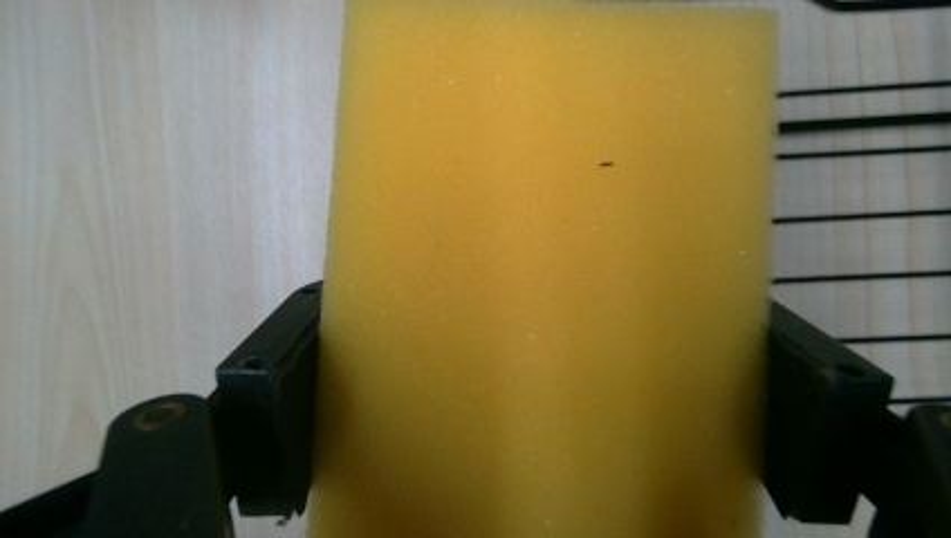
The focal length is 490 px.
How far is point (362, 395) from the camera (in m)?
0.06
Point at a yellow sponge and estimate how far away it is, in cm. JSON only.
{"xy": [550, 279], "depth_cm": 6.2}
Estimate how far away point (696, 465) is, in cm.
6.2
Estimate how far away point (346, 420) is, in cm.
6.6
